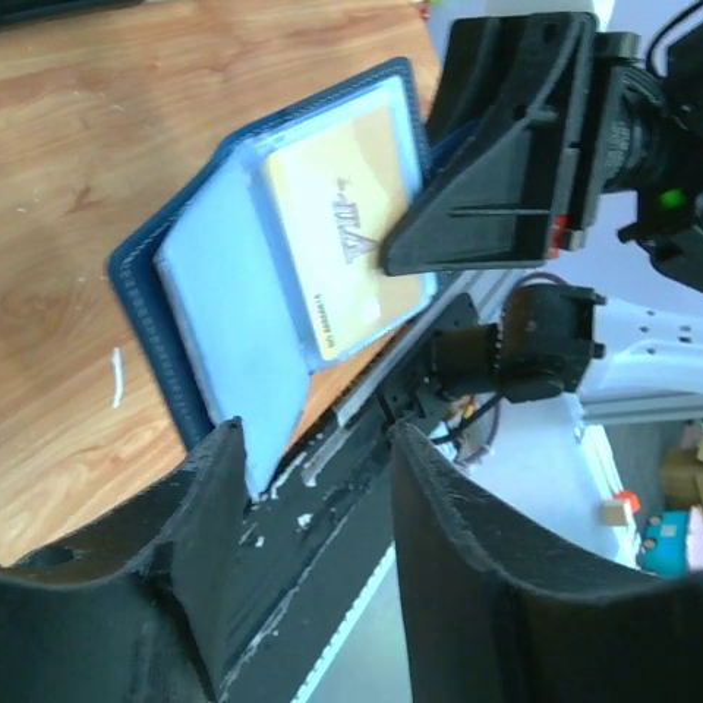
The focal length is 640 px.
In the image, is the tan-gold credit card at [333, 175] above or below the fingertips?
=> Above.
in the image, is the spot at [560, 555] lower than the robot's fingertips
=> Yes.
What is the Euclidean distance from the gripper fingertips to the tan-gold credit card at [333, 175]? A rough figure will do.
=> 11cm.
